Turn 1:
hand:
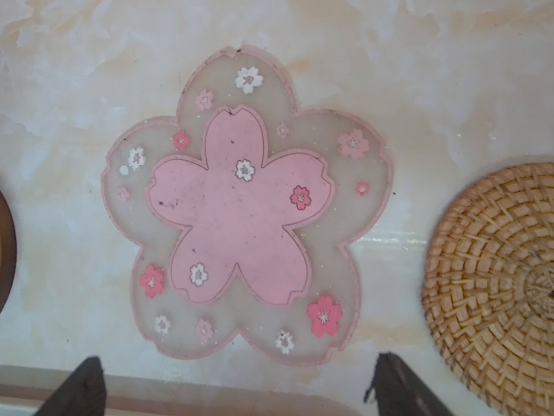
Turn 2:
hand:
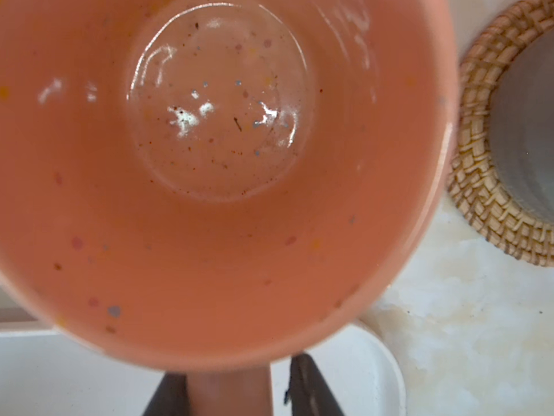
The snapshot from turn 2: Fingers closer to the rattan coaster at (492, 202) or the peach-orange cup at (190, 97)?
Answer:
peach-orange cup
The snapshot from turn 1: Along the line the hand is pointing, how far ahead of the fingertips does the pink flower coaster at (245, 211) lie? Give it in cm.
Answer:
10.6
